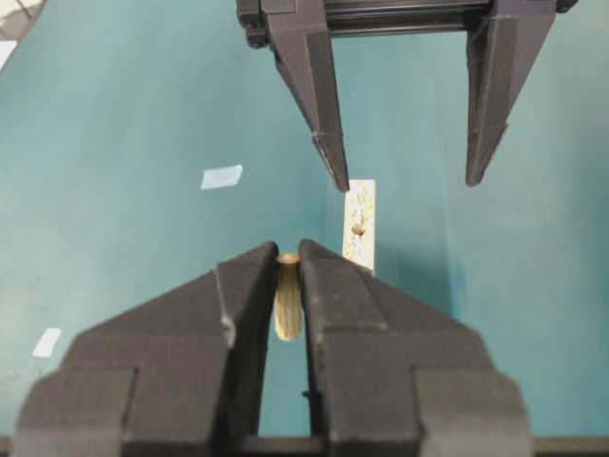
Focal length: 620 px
### I'd like to know the distance between the rod at (287, 303) and pixel (544, 314).
21.7 centimeters

### Which of these two is further from the camera: the rod at (287, 303), pixel (220, 300)?
The rod at (287, 303)

### Judge whether pixel (268, 193) lies more than 21 centimeters away from the camera.
Yes

### Pixel (136, 212) and pixel (418, 296): which of them is farther from the lens?
Pixel (136, 212)

### What is the depth value of pixel (544, 314)?
32.8 centimeters

### how far apart pixel (332, 337) and pixel (268, 193)
33.6 centimeters

### dist pixel (220, 300) to pixel (136, 212)?
34.5 centimeters

### how far away is pixel (332, 337) from the camera in this shot
9.2 centimeters

